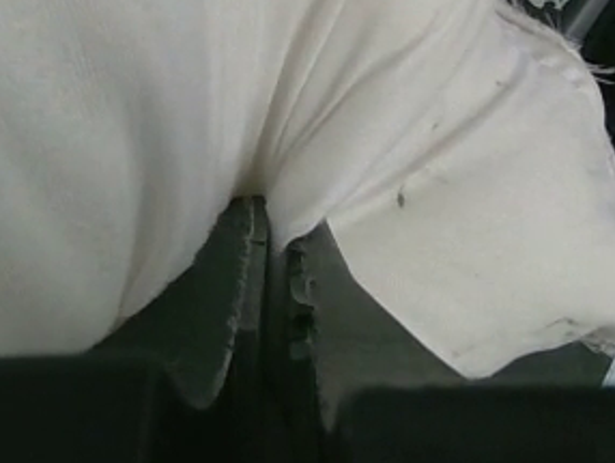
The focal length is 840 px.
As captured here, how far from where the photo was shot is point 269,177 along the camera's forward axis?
0.14 meters

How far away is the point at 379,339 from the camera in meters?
0.09

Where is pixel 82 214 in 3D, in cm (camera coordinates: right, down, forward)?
(-3.9, -0.3, 14.6)

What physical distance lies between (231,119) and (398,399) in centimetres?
11.1

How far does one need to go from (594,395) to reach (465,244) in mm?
123

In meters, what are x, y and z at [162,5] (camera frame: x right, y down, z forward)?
(-0.025, -0.039, 0.142)

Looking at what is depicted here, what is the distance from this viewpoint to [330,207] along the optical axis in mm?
140

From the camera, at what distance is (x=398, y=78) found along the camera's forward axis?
14.8cm

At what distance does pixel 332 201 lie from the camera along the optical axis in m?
0.14

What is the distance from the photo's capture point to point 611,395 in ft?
0.12

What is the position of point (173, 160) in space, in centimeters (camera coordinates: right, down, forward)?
(-2.3, -1.2, 14.2)

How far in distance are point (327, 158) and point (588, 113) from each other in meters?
0.06

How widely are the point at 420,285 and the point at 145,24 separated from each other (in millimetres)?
68

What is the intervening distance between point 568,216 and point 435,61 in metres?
0.04

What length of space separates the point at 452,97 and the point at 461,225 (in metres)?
0.02

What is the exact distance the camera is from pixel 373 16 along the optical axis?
14.7cm

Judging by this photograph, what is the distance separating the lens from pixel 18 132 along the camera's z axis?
0.465 feet

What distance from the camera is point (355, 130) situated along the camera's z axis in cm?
14.4
